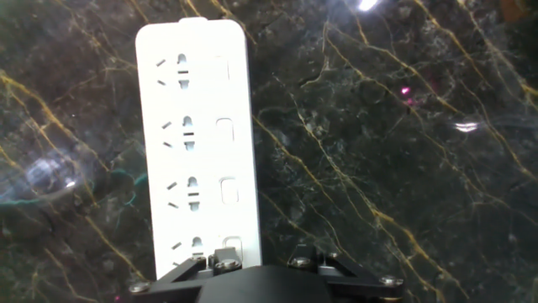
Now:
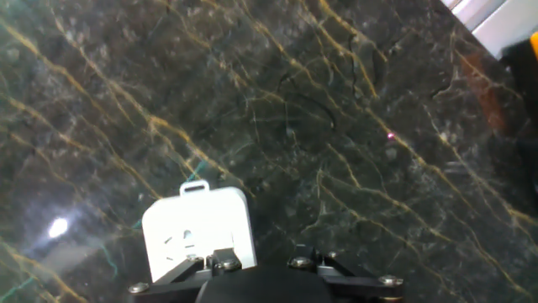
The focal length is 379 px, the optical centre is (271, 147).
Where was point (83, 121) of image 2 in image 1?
out of view
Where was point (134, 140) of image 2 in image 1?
out of view
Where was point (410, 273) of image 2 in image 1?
[411, 143]
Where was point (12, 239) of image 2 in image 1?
[2, 62]
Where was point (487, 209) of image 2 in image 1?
[499, 83]
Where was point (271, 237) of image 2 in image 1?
[269, 89]
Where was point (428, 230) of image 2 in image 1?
[434, 98]
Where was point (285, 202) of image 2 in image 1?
[287, 53]
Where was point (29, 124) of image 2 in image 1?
out of view
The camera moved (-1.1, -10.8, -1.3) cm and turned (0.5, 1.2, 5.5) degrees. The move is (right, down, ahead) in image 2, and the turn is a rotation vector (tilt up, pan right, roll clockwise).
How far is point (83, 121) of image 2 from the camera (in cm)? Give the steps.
Match in image 1: out of view, so can't triangulate
Depth: about 28.0 cm
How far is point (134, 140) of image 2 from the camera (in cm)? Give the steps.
Match in image 1: out of view, so can't triangulate
Depth: about 28.2 cm
